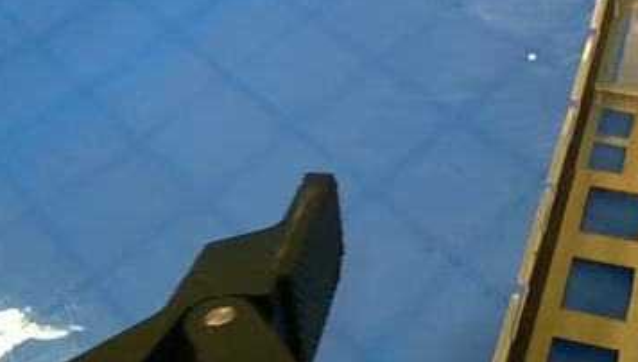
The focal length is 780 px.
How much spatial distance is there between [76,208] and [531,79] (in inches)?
5.05

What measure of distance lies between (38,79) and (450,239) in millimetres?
144

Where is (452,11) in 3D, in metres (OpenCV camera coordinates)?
(0.041, -0.052, 0.237)

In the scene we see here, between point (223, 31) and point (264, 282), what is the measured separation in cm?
14.8

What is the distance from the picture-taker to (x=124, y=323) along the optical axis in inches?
7.95

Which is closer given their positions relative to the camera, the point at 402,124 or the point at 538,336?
the point at 538,336

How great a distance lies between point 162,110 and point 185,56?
22mm

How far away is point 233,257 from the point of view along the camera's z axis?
0.133 meters

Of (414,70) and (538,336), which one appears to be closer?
(538,336)

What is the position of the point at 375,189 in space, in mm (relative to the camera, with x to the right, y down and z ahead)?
(15, 2, 205)

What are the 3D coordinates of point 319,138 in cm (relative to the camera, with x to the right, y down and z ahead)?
(0.1, -1.2, 22.1)

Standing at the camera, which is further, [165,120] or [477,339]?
[165,120]

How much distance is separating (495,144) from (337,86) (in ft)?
0.170

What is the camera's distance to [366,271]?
0.629 ft

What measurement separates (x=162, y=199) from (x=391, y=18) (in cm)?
8.6

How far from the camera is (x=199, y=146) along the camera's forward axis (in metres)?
0.230

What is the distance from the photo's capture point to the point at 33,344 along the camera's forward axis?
8.09 inches

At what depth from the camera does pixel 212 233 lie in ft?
0.692

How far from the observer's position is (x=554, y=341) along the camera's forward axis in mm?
164

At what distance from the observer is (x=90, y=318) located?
20.6 cm

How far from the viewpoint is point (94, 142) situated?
241 millimetres
